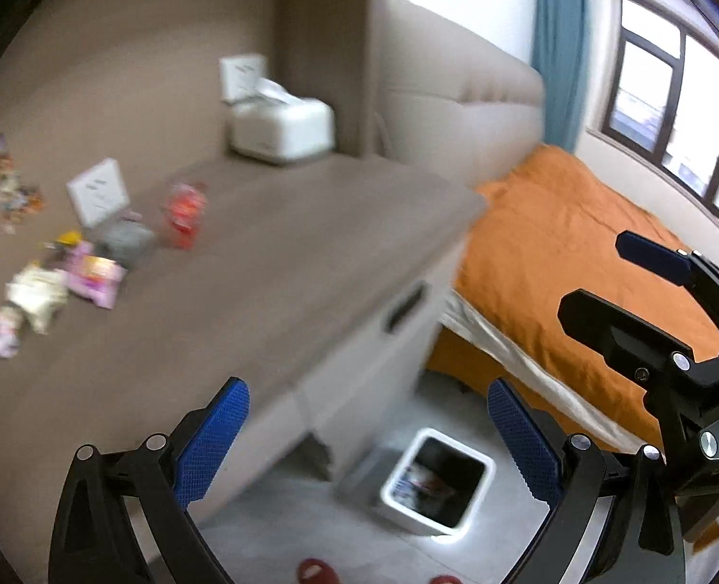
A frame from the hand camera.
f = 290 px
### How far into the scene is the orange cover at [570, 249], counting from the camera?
The orange cover at [570, 249] sits about 0.739 m away.

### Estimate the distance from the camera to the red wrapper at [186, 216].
The camera is 0.252 m from the red wrapper at [186, 216].

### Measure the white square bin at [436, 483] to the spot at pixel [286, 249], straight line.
Roughly 0.814 m in a straight line.

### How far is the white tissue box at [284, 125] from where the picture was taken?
About 0.353 m from the camera.

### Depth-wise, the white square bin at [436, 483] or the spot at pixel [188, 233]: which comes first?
It's the spot at pixel [188, 233].

